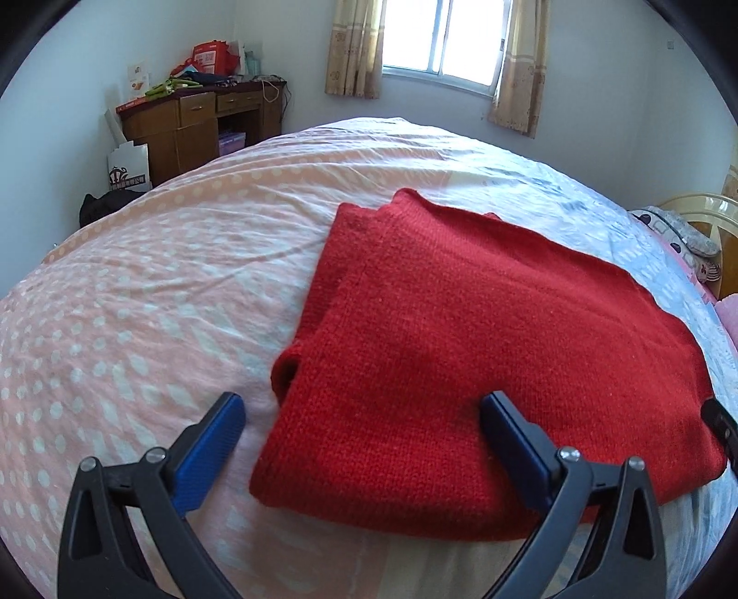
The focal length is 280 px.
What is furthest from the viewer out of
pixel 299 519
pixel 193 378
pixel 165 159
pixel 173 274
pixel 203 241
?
pixel 165 159

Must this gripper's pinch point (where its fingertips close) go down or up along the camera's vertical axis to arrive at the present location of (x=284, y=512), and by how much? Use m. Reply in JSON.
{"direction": "down", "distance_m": 0.036}

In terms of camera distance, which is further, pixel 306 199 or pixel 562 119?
pixel 562 119

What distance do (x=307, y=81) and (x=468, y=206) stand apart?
2175mm

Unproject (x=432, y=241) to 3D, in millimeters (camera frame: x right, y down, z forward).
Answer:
(45, -45, 168)

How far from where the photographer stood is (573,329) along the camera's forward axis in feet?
0.43

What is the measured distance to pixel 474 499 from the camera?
0.07 m

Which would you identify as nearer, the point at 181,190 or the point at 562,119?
the point at 181,190

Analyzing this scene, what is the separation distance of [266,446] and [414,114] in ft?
7.20

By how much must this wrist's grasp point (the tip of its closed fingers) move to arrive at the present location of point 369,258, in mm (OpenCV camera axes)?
(5, -62, 8)

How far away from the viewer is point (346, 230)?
0.17 metres

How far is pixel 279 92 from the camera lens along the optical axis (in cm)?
160.0

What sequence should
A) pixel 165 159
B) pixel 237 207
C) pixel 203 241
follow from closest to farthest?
1. pixel 203 241
2. pixel 237 207
3. pixel 165 159

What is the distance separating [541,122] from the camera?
4.362 feet

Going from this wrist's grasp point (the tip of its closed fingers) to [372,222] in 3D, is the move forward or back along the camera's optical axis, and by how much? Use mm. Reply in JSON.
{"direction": "forward", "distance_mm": 36}

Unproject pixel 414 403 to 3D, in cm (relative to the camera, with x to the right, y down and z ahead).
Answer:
(1.9, 3.1, 9.4)

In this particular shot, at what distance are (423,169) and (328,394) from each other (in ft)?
1.10

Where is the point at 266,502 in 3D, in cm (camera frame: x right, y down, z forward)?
(-3.0, 6.0, 7.2)

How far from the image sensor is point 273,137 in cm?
183.0

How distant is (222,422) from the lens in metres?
0.09

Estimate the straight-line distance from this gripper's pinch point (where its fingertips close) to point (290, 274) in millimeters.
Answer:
79

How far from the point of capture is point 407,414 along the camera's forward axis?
91 millimetres

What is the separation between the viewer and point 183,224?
7.40 inches

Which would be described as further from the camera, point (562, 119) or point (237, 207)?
point (562, 119)

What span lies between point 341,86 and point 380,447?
2.20 metres

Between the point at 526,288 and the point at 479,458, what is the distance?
0.11m

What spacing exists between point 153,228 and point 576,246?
469 mm
